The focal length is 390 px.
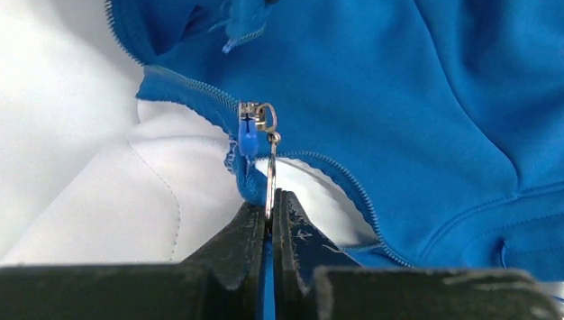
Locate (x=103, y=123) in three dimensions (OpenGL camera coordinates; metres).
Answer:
(-0.129, 0.027, -0.278)

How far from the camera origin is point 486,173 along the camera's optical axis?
27.6 cm

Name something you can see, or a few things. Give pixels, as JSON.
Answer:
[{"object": "small metal zipper slider", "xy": [250, 131]}]

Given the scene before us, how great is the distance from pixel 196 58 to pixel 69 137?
0.11 metres

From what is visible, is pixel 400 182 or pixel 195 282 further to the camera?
pixel 400 182

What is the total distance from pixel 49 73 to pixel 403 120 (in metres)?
0.26

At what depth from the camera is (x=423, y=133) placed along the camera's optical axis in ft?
0.91

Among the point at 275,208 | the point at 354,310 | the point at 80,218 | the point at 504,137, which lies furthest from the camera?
the point at 504,137

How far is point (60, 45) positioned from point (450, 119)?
290mm

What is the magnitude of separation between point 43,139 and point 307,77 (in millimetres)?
194

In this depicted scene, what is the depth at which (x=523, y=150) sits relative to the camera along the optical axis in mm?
273

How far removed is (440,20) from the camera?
29.4cm

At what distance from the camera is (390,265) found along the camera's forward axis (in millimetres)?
280

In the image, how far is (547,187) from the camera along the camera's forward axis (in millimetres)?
280

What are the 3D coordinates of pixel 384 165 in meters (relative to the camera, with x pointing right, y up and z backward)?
(0.077, -0.004, -0.290)

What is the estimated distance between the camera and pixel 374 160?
29.0cm

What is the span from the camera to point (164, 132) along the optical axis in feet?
0.81

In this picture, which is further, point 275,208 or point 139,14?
point 139,14
